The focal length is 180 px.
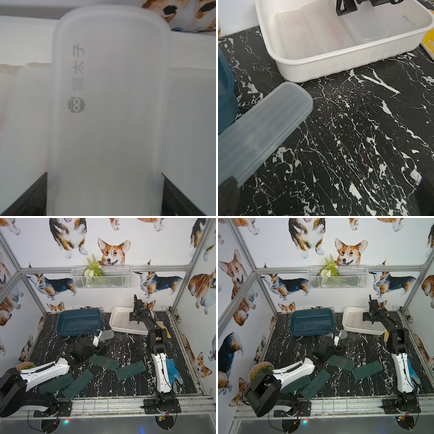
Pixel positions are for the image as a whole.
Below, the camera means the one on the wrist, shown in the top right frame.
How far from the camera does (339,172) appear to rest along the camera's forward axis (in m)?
0.28

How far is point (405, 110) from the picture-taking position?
33.1 centimetres

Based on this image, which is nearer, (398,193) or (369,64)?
(398,193)

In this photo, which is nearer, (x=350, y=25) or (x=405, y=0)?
(x=350, y=25)

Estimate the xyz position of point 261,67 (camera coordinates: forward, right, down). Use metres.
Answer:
(0.381, -0.136, -0.082)

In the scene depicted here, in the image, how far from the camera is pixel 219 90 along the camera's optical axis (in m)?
0.34

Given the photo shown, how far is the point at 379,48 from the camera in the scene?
1.102 ft

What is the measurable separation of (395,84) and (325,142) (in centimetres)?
17.8

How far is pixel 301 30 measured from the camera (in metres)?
0.40

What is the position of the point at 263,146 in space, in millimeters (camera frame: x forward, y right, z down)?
(278, -91, 50)

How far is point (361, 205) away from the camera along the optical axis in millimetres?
256

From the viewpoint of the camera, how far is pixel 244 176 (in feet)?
0.85

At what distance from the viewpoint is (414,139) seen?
0.30m

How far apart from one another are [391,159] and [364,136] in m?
0.05

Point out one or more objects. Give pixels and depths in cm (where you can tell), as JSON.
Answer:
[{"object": "white storage box", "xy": [272, 36]}, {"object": "frosted white pencil case", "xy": [243, 145], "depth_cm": 28.2}, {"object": "blue storage box", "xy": [223, 60], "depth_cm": 29.1}]

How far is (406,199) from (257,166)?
0.21 meters

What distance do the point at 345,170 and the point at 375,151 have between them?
54 mm

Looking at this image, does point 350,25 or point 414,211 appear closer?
point 414,211
